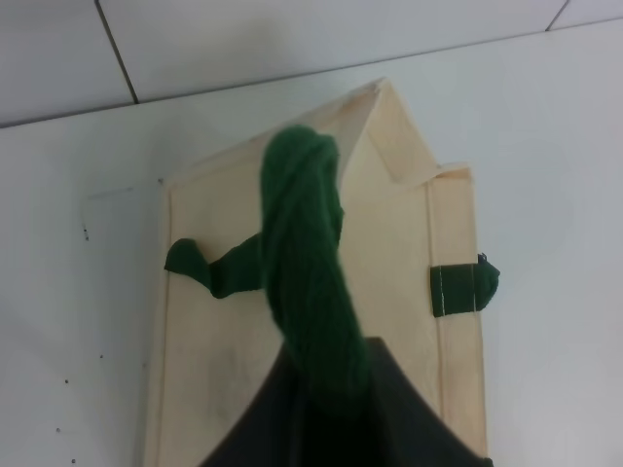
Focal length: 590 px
Q1. Determine whether the surface at [485, 241] is positioned at a distance of less than 1000 millimetres from the camera. (yes/no)
A1. yes

Q2. Determine whether the surface at [123, 315] is positioned at a distance of less than 270 millimetres from the camera. (yes/no)
A2. no

Q3. Determine whether the surface at [52, 243] is positioned at a distance of less than 580 millimetres from the camera. (yes/no)
A3. yes

Q4. Determine whether the surface at [140, 126] is positioned at a distance of less than 1000 millimetres from the camera. (yes/no)
A4. yes

Q5. Determine whether the surface at [37, 240] is positioned at a distance of less than 1000 millimetres from the camera. (yes/no)
A5. yes

Q6. Determine whether the surface at [128, 307] is positioned at a distance of less than 200 millimetres from the camera. (yes/no)
A6. no

